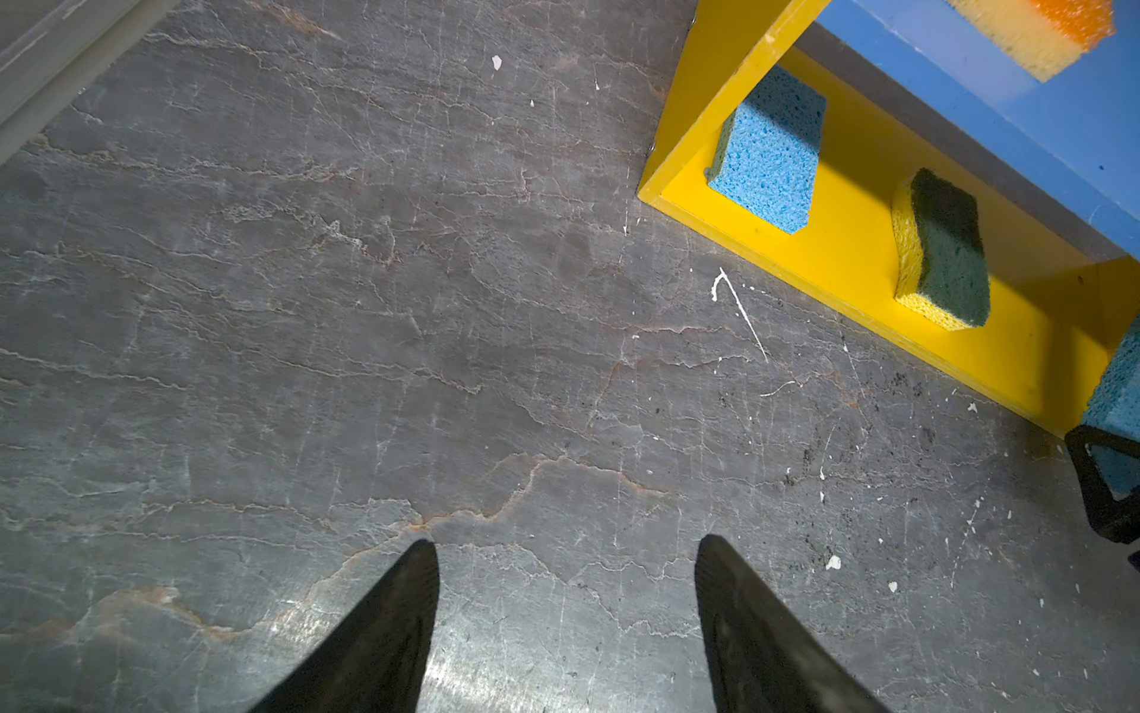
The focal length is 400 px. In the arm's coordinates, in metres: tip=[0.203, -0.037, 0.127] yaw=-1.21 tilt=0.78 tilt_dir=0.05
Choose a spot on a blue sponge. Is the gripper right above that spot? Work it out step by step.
Blue sponge: pixel (762, 174)
Spot straight below the gripper: (497, 508)
Error right in the picture ≈ 0.172 m
Error up in the picture ≈ 0.201 m
Picture right, in the arm's axes = (cos(yaw), sin(yaw)) = (cos(-1.21), sin(-1.21)) = (0.353, -0.936)
Picture up, in the arm's axes = (-sin(yaw), cos(yaw)) = (0.936, 0.353)
Move = error right · picture right + error up · picture up = 0.172 · (0.353, -0.936) + 0.201 · (0.936, 0.353) = (0.249, -0.090) m
New position = tip + move = (0.203, -0.037) + (0.249, -0.090) = (0.452, -0.127) m
Length of the move = √(0.249² + (-0.090)²) = 0.265 m
Lined up (within 0.02 m)? 0.265 ≥ 0.02, so no
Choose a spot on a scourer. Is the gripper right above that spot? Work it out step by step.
Scourer: pixel (944, 278)
Spot straight below the gripper: (497, 508)
Error right in the picture ≈ 0.327 m
Error up in the picture ≈ 0.144 m
Picture right, in the arm's axes = (cos(yaw), sin(yaw)) = (cos(-1.21), sin(-1.21)) = (0.353, -0.936)
Picture up, in the arm's axes = (-sin(yaw), cos(yaw)) = (0.936, 0.353)
Move = error right · picture right + error up · picture up = 0.327 · (0.353, -0.936) + 0.144 · (0.936, 0.353) = (0.250, -0.255) m
New position = tip + move = (0.203, -0.037) + (0.250, -0.255) = (0.453, -0.292) m
Length of the move = √(0.250² + (-0.255)²) = 0.357 m
Lined up (within 0.02 m)? 0.357 ≥ 0.02, so no
